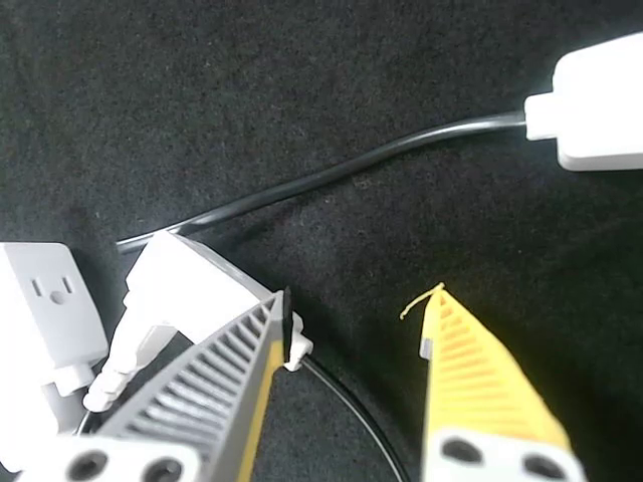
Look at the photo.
**Question:** How far into the scene is point (340, 412), counting from the camera? Round it.
**Answer:** Approximately 14 centimetres

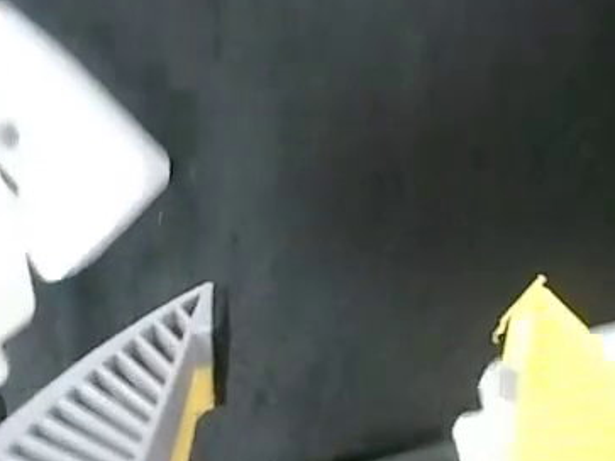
**Question:** How far into the scene is point (2, 221), counting from the camera? Round it.
**Answer:** Approximately 14 centimetres

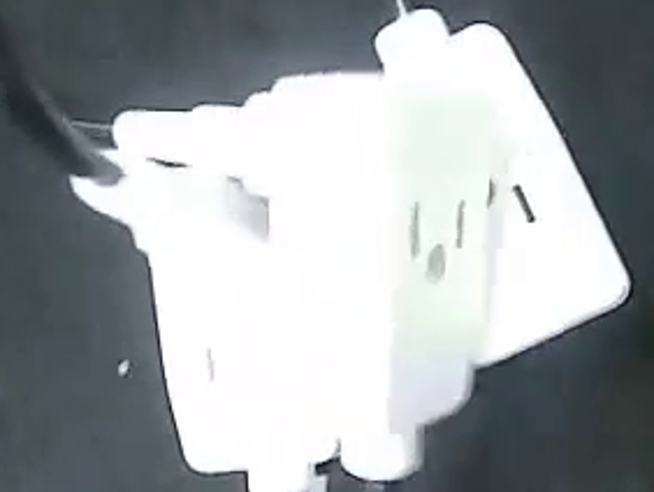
**Question:** How far into the scene is point (256, 40), counting from the camera? Round it.
**Answer:** Approximately 20 centimetres

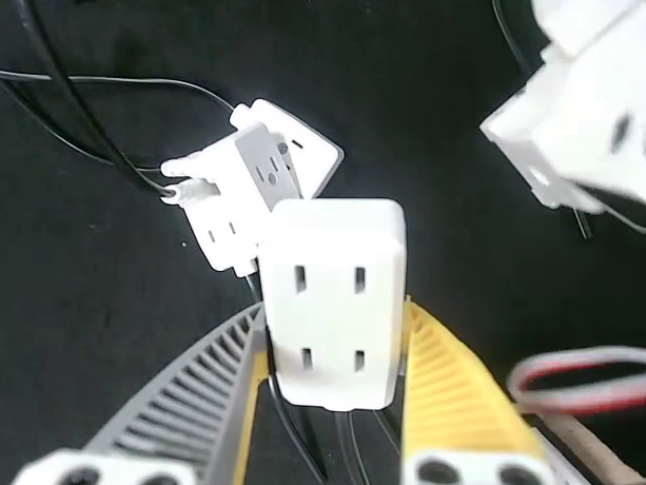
**Question:** How far into the scene is point (392, 32), counting from the camera? Round it.
**Answer:** Approximately 24 centimetres

